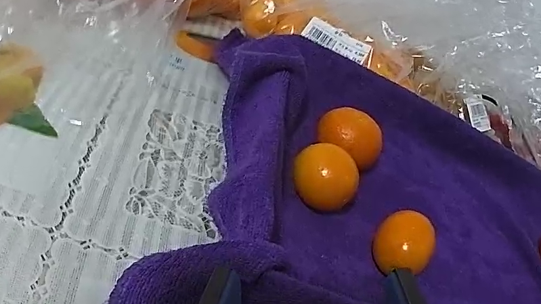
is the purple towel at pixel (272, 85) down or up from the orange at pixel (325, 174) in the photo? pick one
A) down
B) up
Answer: B)
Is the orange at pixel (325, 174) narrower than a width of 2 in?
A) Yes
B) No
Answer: A)
